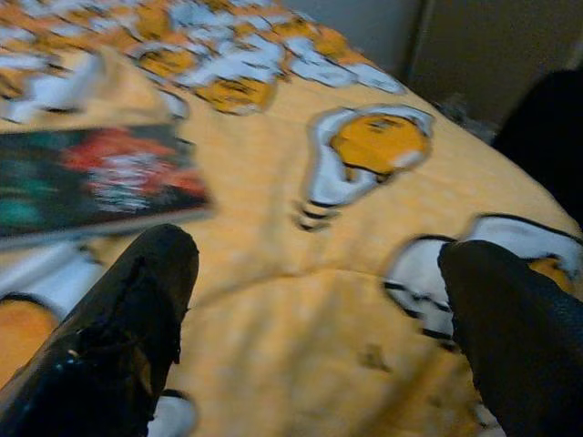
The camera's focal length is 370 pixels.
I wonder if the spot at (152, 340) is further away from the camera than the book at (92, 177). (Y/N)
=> N
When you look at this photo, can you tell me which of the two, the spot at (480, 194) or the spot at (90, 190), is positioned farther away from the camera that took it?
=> spot at (480, 194)
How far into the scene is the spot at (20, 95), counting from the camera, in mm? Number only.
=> 426
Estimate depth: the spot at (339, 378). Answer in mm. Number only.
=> 290
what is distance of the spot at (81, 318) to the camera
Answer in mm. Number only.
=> 61
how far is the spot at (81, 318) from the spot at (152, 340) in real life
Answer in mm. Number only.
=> 14
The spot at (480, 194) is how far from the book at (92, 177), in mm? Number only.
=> 378
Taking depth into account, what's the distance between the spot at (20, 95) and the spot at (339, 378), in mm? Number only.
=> 459
